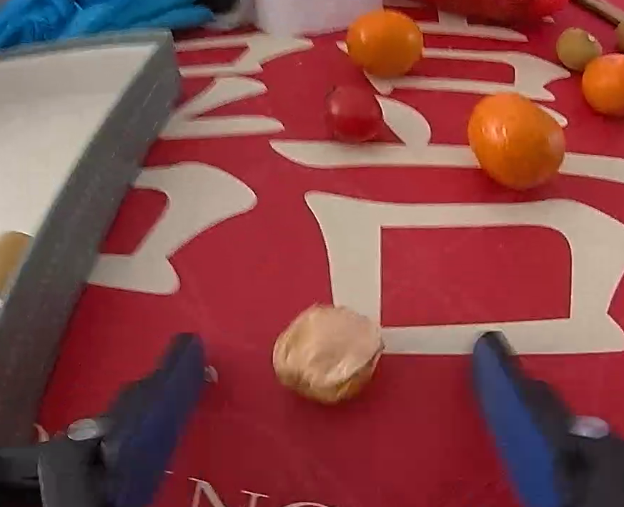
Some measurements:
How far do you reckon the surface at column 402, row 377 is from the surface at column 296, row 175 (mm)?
87 mm
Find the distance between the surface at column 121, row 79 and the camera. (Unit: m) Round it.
0.20 m
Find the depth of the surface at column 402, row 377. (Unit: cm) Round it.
12 cm
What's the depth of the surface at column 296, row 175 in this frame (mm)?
167 mm
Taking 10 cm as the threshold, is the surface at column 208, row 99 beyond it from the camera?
Yep
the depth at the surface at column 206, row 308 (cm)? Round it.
14 cm
